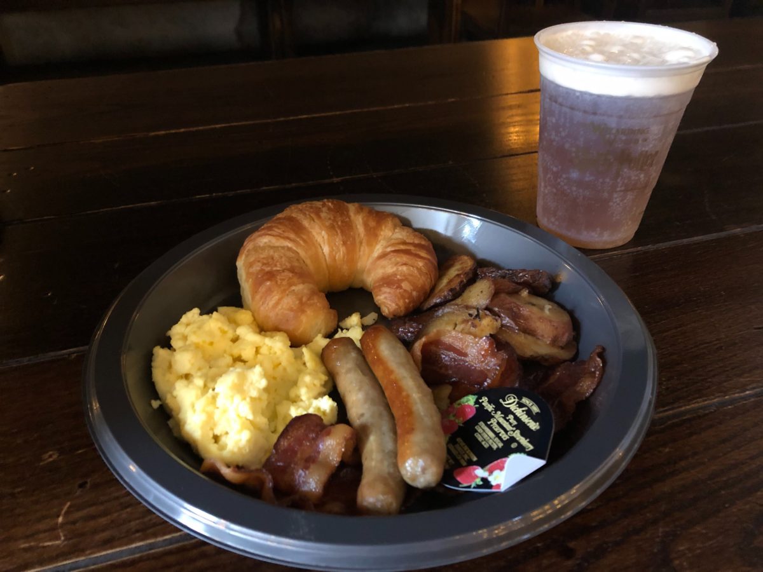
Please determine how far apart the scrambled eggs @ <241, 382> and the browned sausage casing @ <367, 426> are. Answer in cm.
5.6 cm

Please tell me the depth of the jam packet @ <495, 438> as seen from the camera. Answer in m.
0.348 m

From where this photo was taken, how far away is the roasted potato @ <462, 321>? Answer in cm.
39.6 cm

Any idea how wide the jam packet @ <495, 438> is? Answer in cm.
4.0 cm

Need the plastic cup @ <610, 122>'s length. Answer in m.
0.117 m

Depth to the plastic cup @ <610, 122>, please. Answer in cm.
42.8 cm

